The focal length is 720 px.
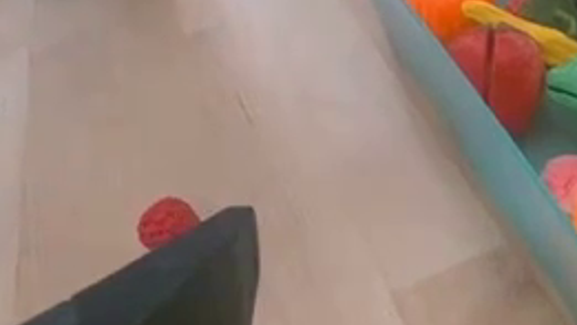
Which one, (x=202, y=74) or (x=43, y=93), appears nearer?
(x=202, y=74)

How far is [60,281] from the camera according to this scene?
0.322 meters

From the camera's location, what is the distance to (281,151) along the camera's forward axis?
1.115 ft

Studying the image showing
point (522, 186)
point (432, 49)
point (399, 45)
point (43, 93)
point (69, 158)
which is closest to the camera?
point (522, 186)

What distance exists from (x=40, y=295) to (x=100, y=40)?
204 mm

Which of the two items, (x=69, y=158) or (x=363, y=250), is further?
(x=69, y=158)

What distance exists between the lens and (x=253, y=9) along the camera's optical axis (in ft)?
1.468

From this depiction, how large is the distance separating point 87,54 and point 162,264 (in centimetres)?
39.9

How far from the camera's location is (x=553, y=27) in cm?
31.1

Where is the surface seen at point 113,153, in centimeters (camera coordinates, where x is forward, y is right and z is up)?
(37.8, -8.5, 0.5)

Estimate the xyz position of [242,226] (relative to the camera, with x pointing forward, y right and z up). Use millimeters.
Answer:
(100, -6, -9)

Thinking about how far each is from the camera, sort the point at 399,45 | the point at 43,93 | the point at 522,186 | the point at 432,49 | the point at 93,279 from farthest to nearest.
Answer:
the point at 43,93
the point at 399,45
the point at 93,279
the point at 432,49
the point at 522,186

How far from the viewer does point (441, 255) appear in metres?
0.268

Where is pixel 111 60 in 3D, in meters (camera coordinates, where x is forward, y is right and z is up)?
(0.450, -0.103, 0.062)

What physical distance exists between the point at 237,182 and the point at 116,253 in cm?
5.9

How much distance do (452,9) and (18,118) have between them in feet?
0.828

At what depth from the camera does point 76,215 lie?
351mm

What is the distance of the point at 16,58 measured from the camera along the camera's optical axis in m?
0.487

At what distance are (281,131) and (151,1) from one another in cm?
19.2

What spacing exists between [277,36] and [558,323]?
0.242 metres

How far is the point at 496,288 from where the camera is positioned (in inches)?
9.84

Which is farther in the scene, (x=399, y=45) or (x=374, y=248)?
(x=399, y=45)

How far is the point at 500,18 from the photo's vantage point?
0.301 metres
